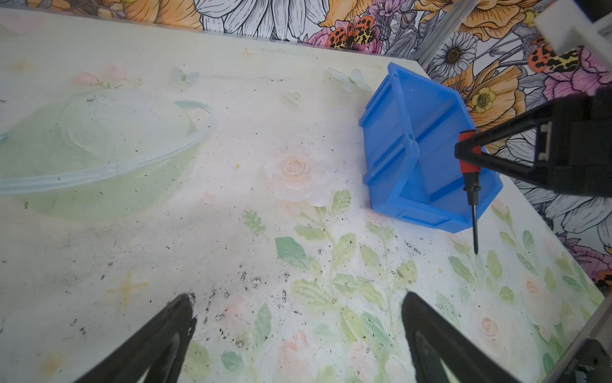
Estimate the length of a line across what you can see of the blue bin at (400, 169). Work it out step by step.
True size ≈ 24.6 cm
Edges: (414, 223), (418, 75)
Apparent size = sqrt((418 - 414)^2 + (223 - 75)^2) = 148 px
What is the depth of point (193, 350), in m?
0.206
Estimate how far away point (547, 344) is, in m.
0.333
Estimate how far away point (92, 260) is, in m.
0.216
